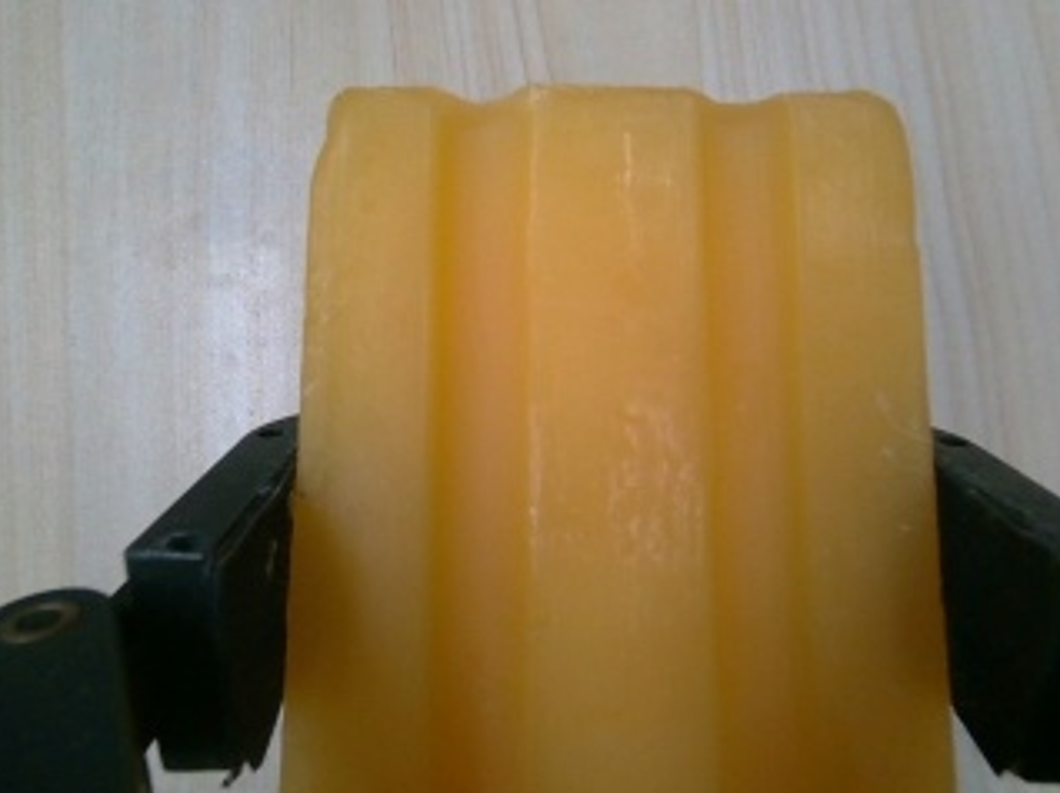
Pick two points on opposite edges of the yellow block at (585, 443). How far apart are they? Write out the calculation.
Real size ~ 6.7 cm
Edge pixels: (298, 443), (931, 443)
Apparent size = 931 - 298 = 633 px
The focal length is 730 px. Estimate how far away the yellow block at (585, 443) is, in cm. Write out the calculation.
Depth = focal length * real size / apparent size = 730 * 6.7 / 633 = 7.7 cm
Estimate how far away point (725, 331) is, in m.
0.077
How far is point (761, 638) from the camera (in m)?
0.074
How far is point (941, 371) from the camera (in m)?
0.167
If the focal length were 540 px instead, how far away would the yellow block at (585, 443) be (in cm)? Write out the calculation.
Depth = focal length * real size / apparent size = 540 * 6.7 / 633 = 5.7 cm
